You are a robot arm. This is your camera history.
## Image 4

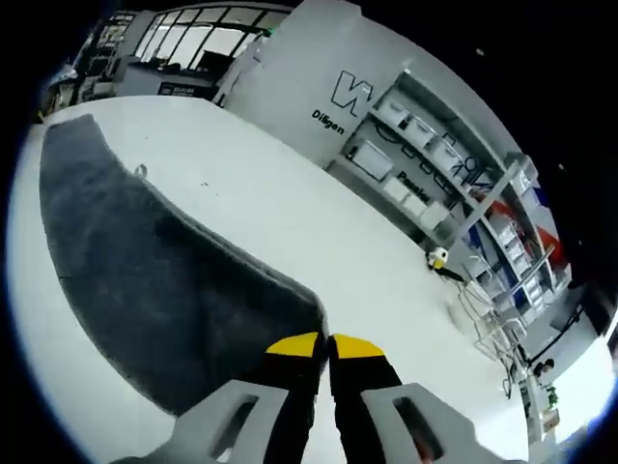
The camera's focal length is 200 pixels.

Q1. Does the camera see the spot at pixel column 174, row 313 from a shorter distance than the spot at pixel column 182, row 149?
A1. yep

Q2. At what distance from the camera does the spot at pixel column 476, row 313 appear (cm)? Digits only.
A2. 45.9

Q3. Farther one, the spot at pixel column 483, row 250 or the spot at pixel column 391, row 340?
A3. spot at pixel column 483, row 250

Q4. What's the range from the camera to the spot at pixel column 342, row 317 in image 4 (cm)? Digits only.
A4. 28.0

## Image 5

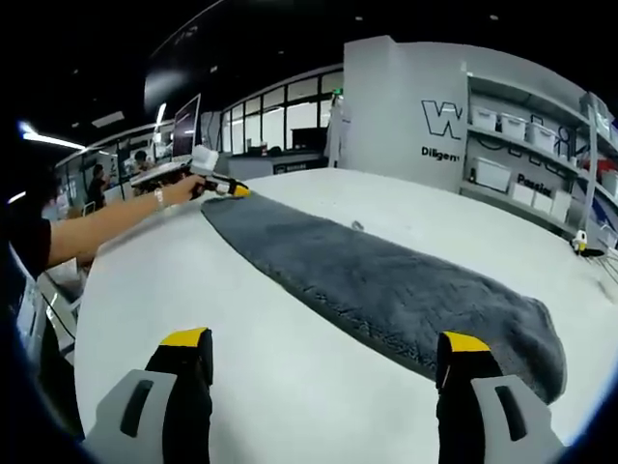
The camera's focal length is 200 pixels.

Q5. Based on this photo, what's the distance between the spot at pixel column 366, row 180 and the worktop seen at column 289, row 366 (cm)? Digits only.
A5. 85.7

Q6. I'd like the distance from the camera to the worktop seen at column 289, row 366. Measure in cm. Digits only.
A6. 14.4

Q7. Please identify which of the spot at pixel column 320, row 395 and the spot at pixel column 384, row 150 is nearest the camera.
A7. spot at pixel column 320, row 395

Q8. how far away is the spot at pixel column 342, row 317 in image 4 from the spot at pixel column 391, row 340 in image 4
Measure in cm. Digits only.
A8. 10.6

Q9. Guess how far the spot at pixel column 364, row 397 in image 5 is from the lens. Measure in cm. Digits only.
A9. 11.8

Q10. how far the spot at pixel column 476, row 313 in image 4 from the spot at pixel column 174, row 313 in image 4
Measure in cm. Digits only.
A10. 69.7

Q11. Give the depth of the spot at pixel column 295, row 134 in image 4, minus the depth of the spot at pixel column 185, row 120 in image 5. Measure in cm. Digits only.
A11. 172.4

